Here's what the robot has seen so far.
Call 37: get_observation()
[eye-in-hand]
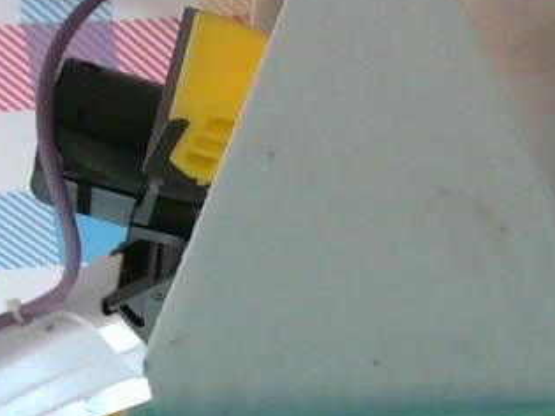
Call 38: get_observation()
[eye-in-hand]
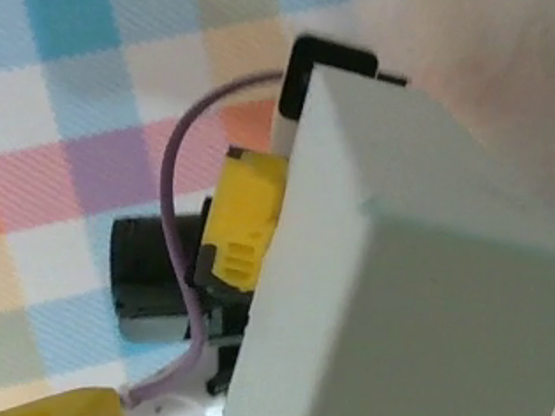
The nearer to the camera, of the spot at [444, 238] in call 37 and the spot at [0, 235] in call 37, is the spot at [444, 238] in call 37.
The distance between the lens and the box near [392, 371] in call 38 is 108 mm.
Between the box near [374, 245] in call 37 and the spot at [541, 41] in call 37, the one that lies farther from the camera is the spot at [541, 41] in call 37.
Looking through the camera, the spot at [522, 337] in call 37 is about 63 mm away.
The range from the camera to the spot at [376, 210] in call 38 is 99 mm.
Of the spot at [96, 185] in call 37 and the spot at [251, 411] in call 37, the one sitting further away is the spot at [96, 185] in call 37.
